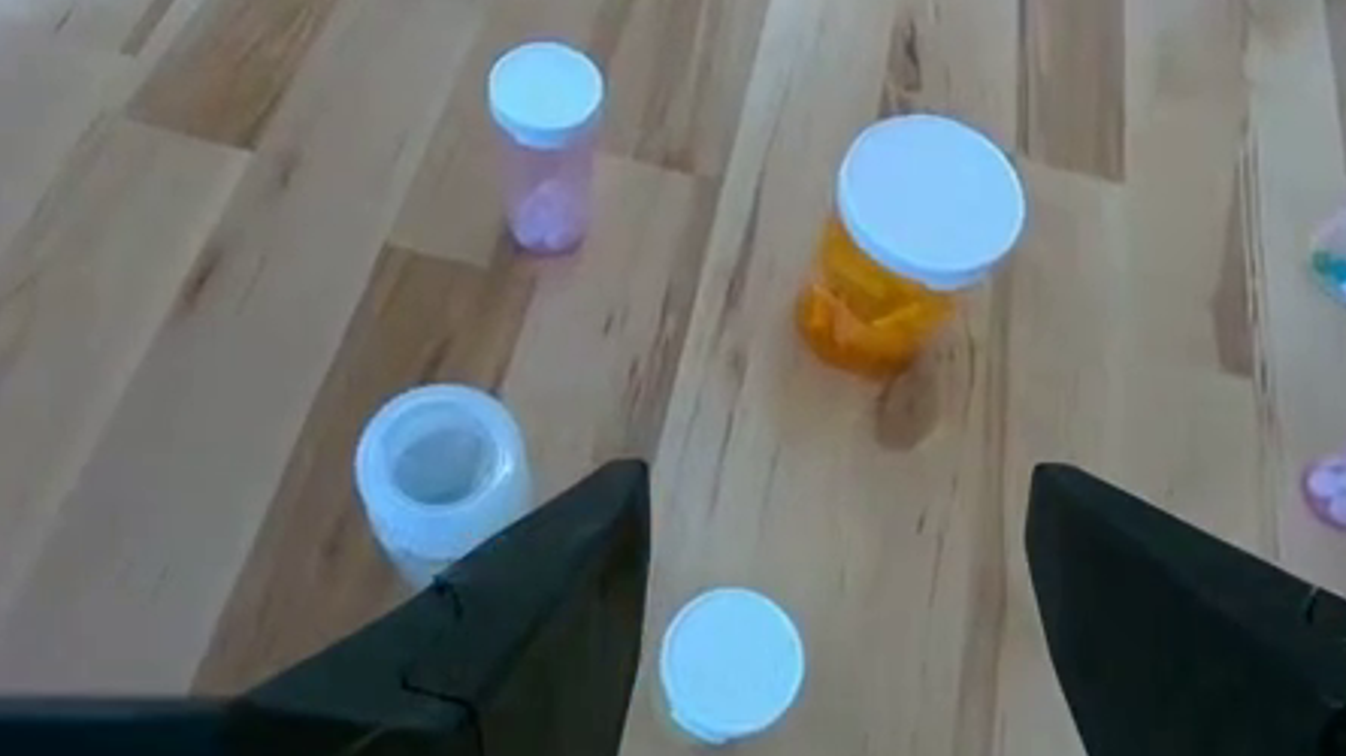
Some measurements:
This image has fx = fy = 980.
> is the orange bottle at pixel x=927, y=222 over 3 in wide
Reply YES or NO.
NO
